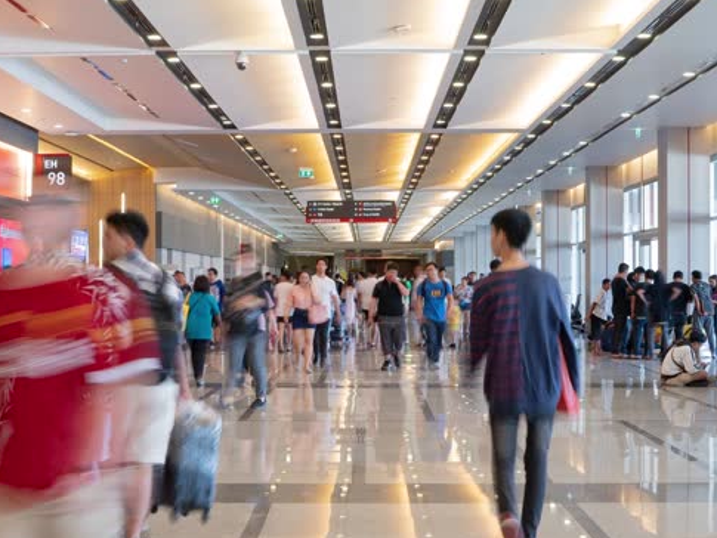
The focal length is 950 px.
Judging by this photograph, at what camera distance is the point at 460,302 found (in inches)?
812

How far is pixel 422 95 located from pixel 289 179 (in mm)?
11266

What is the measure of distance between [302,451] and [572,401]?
10.5ft

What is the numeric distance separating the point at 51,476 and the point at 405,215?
122 ft

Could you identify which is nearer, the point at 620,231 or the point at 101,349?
the point at 101,349

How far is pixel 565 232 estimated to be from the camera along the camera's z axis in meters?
30.2

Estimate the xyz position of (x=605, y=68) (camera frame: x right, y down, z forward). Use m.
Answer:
(3.16, -2.57, 12.28)

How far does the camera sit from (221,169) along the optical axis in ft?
78.4

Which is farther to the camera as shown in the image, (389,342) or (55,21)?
(389,342)

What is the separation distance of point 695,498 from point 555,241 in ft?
82.7

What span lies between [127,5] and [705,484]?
7.03 m

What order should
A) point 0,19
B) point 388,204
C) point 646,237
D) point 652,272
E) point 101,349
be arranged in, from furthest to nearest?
point 388,204 → point 646,237 → point 652,272 → point 0,19 → point 101,349

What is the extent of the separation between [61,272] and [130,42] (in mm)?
9316

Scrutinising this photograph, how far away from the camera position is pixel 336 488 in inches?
233

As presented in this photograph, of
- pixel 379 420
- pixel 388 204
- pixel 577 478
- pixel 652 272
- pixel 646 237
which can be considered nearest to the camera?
pixel 577 478

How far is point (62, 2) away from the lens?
944 cm

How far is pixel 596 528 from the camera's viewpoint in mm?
5001

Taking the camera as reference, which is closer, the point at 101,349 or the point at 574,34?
the point at 101,349

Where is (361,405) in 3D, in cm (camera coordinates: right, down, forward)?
(3, 143, 993)

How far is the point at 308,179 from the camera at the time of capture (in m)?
26.5

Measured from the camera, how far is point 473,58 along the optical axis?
11634mm

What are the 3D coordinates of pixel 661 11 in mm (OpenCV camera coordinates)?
(3037, -2585, 9626)

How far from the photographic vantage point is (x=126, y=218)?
419 centimetres
